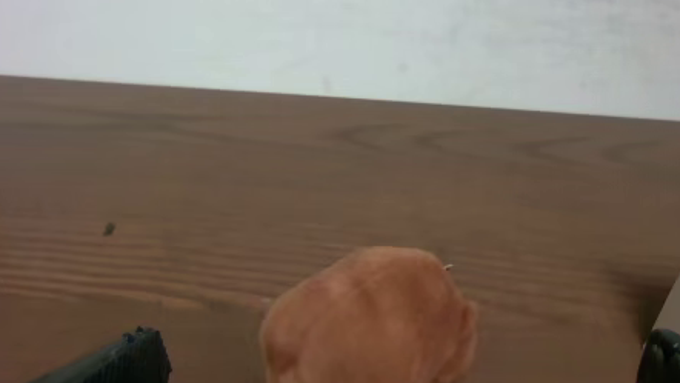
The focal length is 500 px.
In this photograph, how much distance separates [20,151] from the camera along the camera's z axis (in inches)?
19.34

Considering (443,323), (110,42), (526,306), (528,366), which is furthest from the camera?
(110,42)

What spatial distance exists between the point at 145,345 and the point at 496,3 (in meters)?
0.522

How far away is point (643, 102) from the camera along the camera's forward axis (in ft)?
1.833

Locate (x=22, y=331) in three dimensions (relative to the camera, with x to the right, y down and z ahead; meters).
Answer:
(-0.185, 0.082, 0.314)

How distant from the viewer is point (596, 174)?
468 mm

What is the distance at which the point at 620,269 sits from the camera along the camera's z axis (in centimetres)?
35.5

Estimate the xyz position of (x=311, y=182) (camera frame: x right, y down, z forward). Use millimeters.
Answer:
(-24, -8, 452)

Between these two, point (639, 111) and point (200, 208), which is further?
point (639, 111)

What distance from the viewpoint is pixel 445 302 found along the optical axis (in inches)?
9.38

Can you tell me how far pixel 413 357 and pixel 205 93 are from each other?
47.7 centimetres

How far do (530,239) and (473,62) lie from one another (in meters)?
0.252

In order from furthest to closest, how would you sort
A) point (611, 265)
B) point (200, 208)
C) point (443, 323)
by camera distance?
point (200, 208), point (611, 265), point (443, 323)

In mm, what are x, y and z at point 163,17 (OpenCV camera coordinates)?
(-196, -196, 580)

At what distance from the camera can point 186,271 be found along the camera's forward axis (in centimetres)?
35.8

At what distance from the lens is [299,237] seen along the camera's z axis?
388mm

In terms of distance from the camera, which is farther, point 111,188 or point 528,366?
point 111,188

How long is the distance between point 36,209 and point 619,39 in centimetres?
58.8

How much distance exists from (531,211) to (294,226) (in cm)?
20.0

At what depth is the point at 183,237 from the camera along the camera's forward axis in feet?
1.273

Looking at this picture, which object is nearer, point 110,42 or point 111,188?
point 111,188

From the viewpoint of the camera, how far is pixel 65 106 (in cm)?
57.2

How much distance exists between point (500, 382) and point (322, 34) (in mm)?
417
